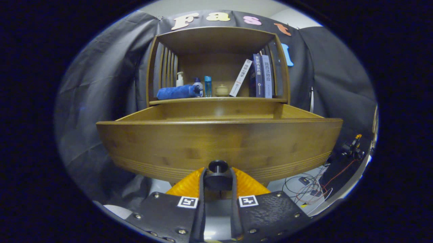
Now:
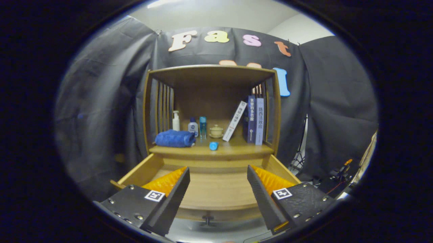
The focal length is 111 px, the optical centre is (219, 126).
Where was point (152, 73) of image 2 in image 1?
[158, 37]
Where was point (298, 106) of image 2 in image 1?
[303, 77]
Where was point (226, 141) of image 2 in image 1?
[234, 96]
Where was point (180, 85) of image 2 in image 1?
[184, 51]
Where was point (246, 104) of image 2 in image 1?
[251, 61]
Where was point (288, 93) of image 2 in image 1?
[291, 64]
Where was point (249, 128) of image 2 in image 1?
[257, 82]
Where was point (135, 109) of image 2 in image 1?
[138, 81]
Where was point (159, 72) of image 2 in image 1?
[165, 35]
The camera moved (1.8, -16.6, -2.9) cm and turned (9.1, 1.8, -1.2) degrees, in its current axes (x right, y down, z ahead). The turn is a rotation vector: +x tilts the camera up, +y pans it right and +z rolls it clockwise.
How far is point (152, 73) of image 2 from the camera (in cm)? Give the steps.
In image 1: (158, 37)
Lens distortion: too large to triangulate
Estimated depth ≈ 36.2 cm
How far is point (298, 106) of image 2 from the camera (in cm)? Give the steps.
In image 1: (303, 77)
Lens distortion: too large to triangulate
Estimated depth ≈ 81.1 cm
